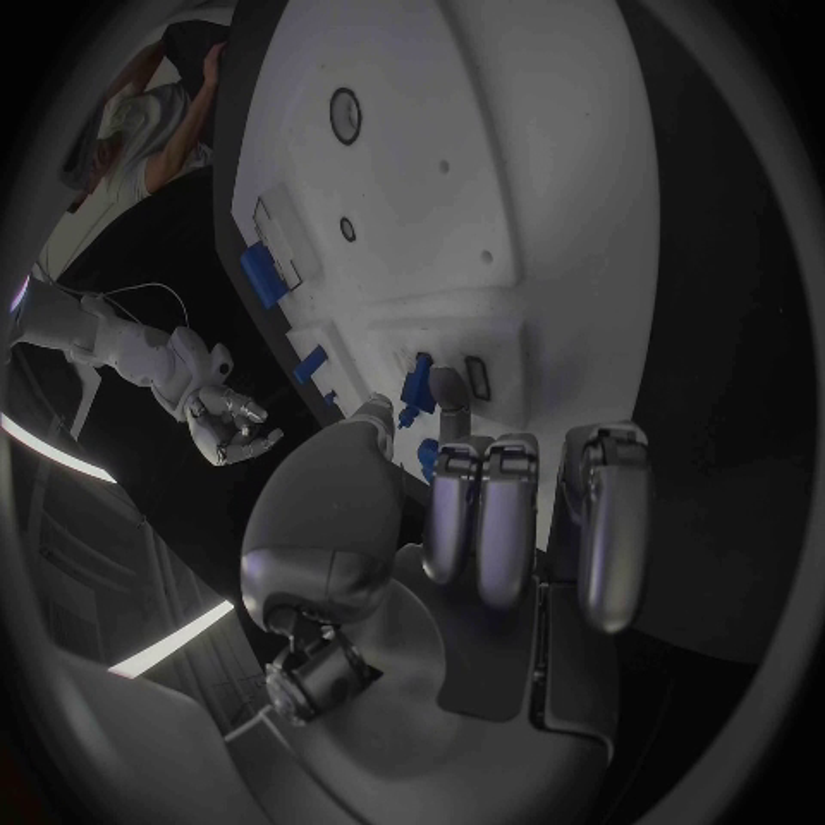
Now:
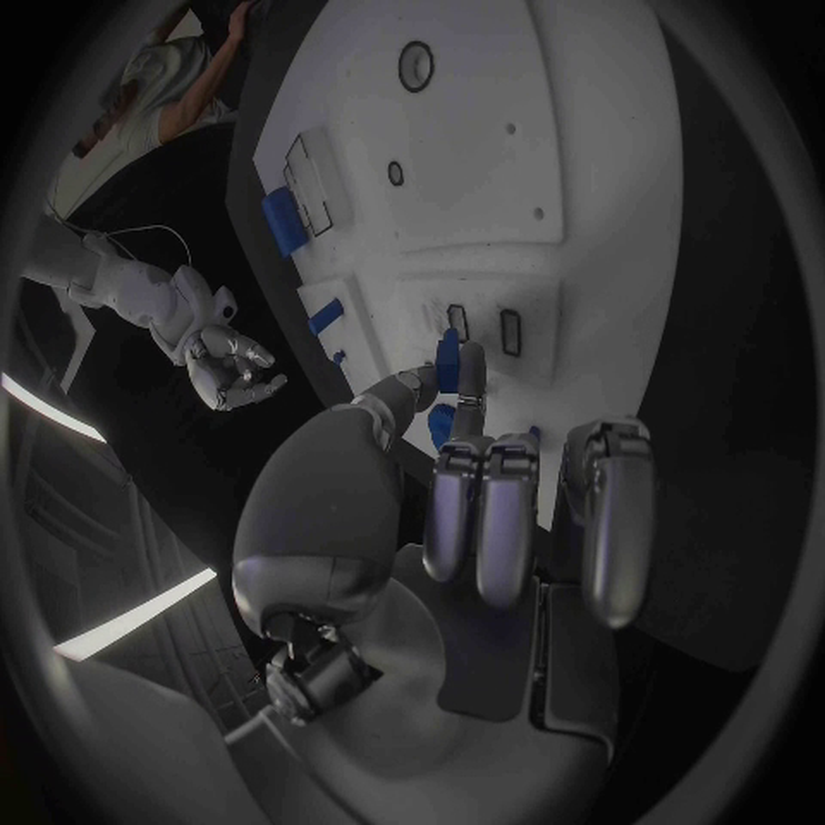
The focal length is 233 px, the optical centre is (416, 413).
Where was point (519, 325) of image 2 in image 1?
[485, 371]
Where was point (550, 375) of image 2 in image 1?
[523, 417]
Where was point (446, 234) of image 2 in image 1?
[402, 286]
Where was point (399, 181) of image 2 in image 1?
[352, 236]
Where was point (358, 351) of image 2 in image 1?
[346, 392]
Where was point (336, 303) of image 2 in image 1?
[319, 349]
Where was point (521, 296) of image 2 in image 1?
[482, 342]
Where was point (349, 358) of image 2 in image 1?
[340, 397]
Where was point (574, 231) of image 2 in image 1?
[531, 266]
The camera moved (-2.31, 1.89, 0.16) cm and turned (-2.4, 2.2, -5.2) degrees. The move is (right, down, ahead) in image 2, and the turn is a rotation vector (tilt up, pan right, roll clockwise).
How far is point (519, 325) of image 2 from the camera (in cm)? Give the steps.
Same point in image 1: (485, 371)
Lens distortion: too large to triangulate
Depth: about 11.5 cm
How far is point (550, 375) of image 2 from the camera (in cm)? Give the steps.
Same point in image 1: (523, 417)
Lens distortion: too large to triangulate
Depth: about 11.7 cm
